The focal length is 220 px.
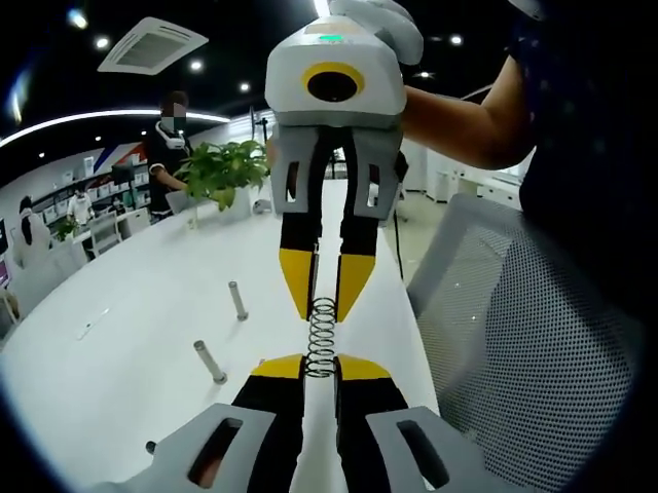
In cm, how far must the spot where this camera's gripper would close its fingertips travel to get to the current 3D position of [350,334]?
14.1

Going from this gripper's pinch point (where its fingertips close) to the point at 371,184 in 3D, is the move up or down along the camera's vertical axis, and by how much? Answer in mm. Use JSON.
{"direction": "up", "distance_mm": 100}

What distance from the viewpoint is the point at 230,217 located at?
78.1 cm

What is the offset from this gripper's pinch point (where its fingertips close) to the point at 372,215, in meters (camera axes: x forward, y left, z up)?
(0.007, -0.024, 0.082)

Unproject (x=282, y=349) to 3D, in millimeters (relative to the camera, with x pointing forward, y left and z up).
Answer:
(230, 49, -109)

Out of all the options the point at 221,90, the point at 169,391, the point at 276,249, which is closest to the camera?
the point at 169,391

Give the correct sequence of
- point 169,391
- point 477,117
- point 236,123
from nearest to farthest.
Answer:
point 169,391, point 477,117, point 236,123

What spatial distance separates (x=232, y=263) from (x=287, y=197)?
1.208ft

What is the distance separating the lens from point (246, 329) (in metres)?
0.26

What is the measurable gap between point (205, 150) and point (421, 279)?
2.614 feet

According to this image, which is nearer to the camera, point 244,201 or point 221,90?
point 244,201

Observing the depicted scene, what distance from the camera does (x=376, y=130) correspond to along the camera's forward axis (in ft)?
0.38

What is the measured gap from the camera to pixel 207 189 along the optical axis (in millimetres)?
668

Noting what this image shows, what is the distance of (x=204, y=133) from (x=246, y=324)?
231.67 inches

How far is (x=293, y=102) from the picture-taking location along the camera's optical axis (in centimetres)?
9.3

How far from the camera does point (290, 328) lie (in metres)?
0.26

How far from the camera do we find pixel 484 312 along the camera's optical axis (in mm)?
191

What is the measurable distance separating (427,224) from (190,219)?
3225 millimetres

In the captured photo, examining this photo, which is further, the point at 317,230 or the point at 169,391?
the point at 169,391

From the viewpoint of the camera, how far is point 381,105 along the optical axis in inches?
3.59

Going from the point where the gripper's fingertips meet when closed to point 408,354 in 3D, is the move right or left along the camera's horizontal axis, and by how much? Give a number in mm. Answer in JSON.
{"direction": "right", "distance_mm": 89}

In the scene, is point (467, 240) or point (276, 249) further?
point (276, 249)

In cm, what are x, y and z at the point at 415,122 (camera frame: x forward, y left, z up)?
(20.4, -10.6, 15.5)

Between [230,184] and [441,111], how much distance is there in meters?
0.70

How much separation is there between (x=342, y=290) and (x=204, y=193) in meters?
0.76

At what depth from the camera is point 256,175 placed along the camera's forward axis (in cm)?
74.9

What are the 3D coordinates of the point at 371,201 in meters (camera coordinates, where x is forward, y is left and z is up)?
(0.123, -0.027, 0.031)
